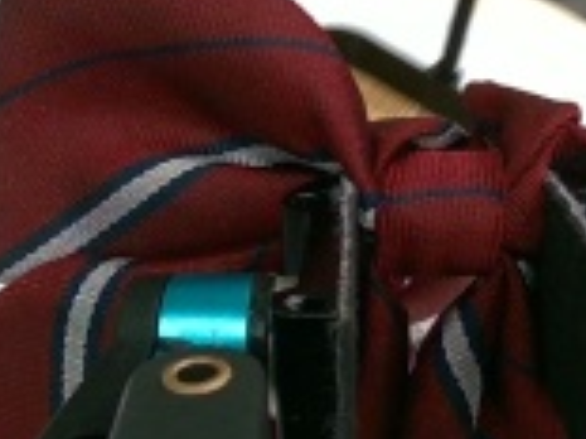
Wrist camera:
The camera sees pixel (x=311, y=384) at a depth of 75 mm.
The camera sees pixel (x=277, y=357) at a depth of 75 mm.
The camera sees pixel (x=183, y=134) at a depth of 111 mm.
The camera sees pixel (x=28, y=9) at a depth of 108 mm.
The camera sees pixel (x=474, y=187) at a depth of 99 mm.
The camera sees pixel (x=190, y=149) at a depth of 111 mm.
Pixel (x=134, y=191) is at a depth of 109 mm.
